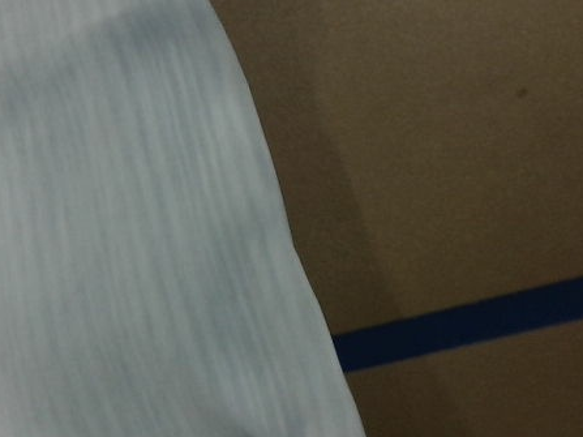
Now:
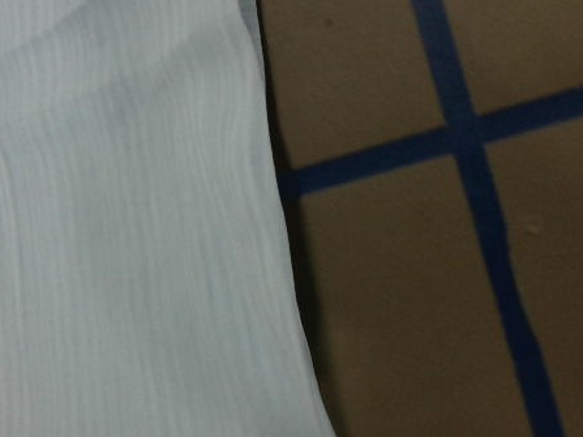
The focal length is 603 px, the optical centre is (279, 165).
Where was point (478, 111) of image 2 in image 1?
out of view
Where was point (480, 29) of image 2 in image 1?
out of view
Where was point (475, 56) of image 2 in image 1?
out of view
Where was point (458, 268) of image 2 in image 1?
out of view
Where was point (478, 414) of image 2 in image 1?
out of view
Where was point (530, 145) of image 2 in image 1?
out of view
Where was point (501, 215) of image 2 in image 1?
out of view
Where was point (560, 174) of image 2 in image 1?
out of view
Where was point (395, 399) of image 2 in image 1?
out of view
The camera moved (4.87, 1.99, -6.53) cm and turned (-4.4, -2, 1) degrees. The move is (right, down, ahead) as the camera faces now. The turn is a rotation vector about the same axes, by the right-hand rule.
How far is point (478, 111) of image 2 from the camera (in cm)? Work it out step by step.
In image 1: out of view, so can't triangulate
Depth by eye ≈ 20.1 cm
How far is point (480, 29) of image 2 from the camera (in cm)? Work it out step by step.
In image 1: out of view, so can't triangulate
Depth by eye ≈ 20.0 cm
